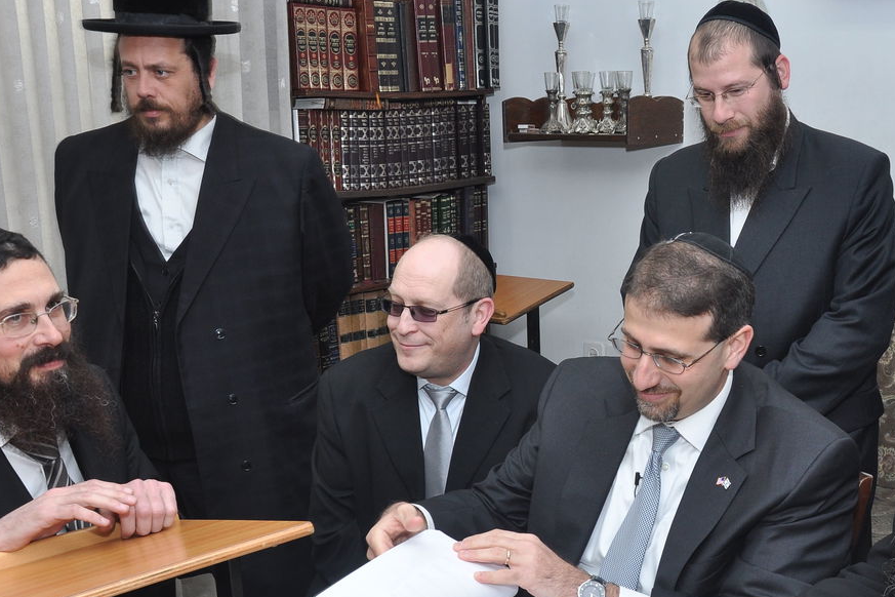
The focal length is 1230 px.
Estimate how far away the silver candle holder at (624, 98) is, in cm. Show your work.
Endpoints: (623, 70), (623, 134)
True size: about 17.4 cm
Size in the image = 134 - 70 = 64 px
Depth = focal length * true size / size in the image = 1230 * 17.4 / 64 = 334.4 cm
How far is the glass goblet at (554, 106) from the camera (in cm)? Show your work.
Endpoints: (554, 71), (554, 134)
True size: about 18.5 cm
Size in the image = 134 - 71 = 63 px
Depth = focal length * true size / size in the image = 1230 * 18.5 / 63 = 361.2 cm
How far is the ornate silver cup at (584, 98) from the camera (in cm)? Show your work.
Endpoints: (583, 70), (582, 134)
True size: about 20.9 cm
Size in the image = sqrt((583 - 582)^2 + (134 - 70)^2) = 64 px
Depth = focal length * true size / size in the image = 1230 * 20.9 / 64 = 401.7 cm
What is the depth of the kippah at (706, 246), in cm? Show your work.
Endpoints: (667, 239), (748, 271)
True size: about 12.9 cm
Size in the image = sqrt((748 - 667)^2 + (271 - 239)^2) = 87 px
Depth = focal length * true size / size in the image = 1230 * 12.9 / 87 = 182.4 cm
